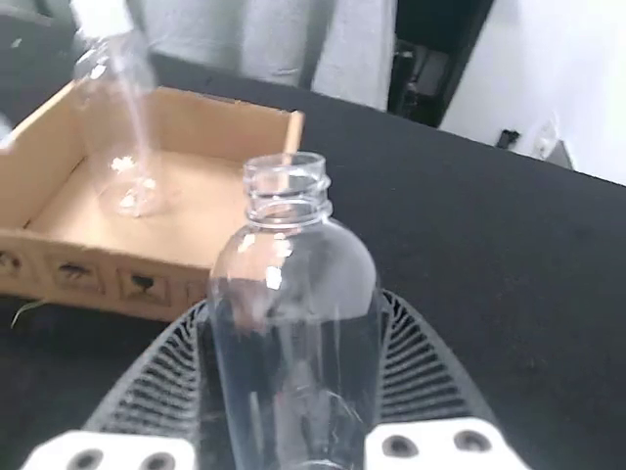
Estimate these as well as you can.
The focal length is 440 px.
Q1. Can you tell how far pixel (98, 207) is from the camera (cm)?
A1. Roughly 26.6 cm

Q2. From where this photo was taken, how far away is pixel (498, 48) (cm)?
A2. Roughly 75.8 cm

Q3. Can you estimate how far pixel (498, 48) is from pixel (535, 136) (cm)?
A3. Roughly 16.2 cm

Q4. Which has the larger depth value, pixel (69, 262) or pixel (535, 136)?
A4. Pixel (535, 136)

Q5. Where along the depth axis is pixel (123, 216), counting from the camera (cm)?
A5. Roughly 26.4 cm

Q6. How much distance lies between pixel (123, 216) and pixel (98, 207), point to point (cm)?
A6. Roughly 1.7 cm

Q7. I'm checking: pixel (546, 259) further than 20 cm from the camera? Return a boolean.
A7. True

